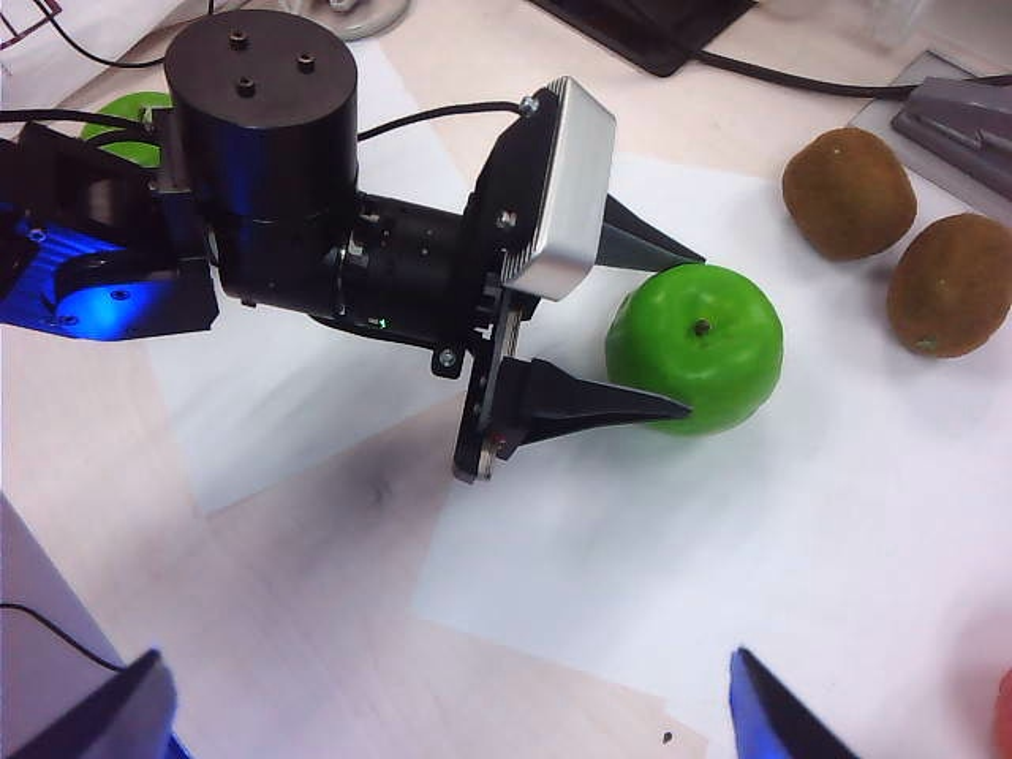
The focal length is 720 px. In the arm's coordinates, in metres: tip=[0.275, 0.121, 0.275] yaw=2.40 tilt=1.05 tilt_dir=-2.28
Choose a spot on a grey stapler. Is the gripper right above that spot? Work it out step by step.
Grey stapler: at (960, 119)
Going straight down, the gripper lands at: (524, 737)
Error right in the picture: about 0.245 m
Error up in the picture: about 0.318 m
Picture right, in the arm's axes = (cos(yaw), sin(yaw)) = (cos(2.40), sin(2.40)) = (-0.737, 0.675)
Picture up, in the arm's axes = (-sin(yaw), cos(yaw)) = (-0.675, -0.737)
Move = error right * picture right + error up * picture up = 0.245 * (-0.737, 0.675) + 0.318 * (-0.675, -0.737) = (-0.395, -0.069) m
Target = tip + move = (0.275, 0.121) + (-0.395, -0.069) = (-0.120, 0.052) m
Length of the move = sqrt((-0.395)^2 + (-0.069)^2) = 0.401 m
Lined up (within 0.02 m)? 0.401 >= 0.02, so no
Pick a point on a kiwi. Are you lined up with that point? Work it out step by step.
Kiwi: at (848, 193)
Going straight down, the gripper lands at: (524, 737)
Error right in the picture: about 0.165 m
Error up in the picture: about 0.252 m
Picture right, in the arm's axes = (cos(yaw), sin(yaw)) = (cos(2.40), sin(2.40)) = (-0.737, 0.675)
Picture up, in the arm's axes = (-sin(yaw), cos(yaw)) = (-0.675, -0.737)
Move = error right * picture right + error up * picture up = 0.165 * (-0.737, 0.675) + 0.252 * (-0.675, -0.737) = (-0.292, -0.074) m
Target = tip + move = (0.275, 0.121) + (-0.292, -0.074) = (-0.017, 0.047) m
Length of the move = sqrt((-0.292)^2 + (-0.074)^2) = 0.301 m
Lined up (within 0.02 m)? 0.301 >= 0.02, so no
